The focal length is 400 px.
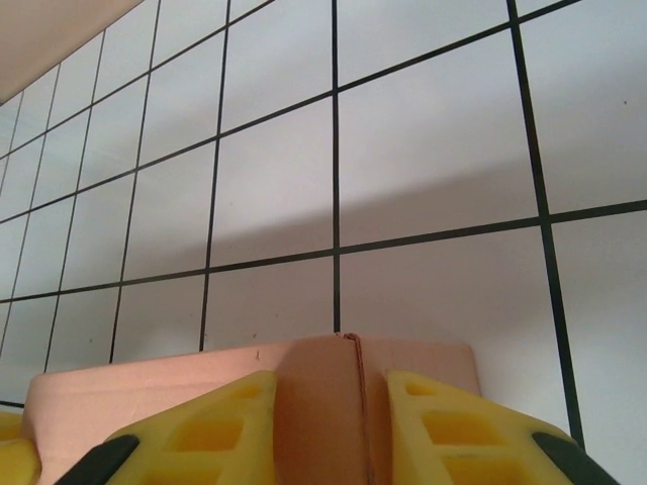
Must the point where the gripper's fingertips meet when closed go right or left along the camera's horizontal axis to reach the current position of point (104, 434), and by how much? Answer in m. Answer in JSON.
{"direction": "left", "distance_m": 0.070}

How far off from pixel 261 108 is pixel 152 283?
15.1 cm

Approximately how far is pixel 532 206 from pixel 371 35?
0.464ft

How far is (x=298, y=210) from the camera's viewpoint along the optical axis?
9.29 inches

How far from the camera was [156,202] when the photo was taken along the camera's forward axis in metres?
0.317

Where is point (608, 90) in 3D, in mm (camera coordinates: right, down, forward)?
(117, -64, 162)

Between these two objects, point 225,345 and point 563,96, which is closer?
point 563,96

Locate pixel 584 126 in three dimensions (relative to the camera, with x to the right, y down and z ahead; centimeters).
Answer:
(10.8, -5.0, 16.4)

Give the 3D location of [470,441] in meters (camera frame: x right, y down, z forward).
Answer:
(0.027, 0.035, 0.072)

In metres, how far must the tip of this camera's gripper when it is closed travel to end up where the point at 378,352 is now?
0.015

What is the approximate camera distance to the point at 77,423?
0.134m

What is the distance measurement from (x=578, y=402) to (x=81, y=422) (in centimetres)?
17.5

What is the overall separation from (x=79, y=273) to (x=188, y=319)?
0.528 ft

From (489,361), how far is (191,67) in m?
0.316

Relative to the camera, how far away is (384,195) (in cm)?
20.7

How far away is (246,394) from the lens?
0.080 m

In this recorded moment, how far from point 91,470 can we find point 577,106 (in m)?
0.201

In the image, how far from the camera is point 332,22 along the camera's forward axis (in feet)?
0.841

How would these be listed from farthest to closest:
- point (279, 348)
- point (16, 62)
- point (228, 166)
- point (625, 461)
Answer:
point (16, 62) > point (228, 166) > point (625, 461) > point (279, 348)

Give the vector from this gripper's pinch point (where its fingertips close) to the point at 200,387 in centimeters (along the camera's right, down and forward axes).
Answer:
(-3.5, 0.3, 1.4)

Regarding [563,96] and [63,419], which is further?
[563,96]

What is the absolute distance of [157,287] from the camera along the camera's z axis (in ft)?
0.957

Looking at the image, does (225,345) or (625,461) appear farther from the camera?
(225,345)

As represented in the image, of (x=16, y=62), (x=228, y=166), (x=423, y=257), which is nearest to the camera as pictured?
(x=423, y=257)

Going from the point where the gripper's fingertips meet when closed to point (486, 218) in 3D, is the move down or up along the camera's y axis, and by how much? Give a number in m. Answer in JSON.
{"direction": "up", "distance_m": 0.047}

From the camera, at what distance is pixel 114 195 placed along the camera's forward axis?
13.94 inches

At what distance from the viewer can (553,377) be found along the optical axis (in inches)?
5.92
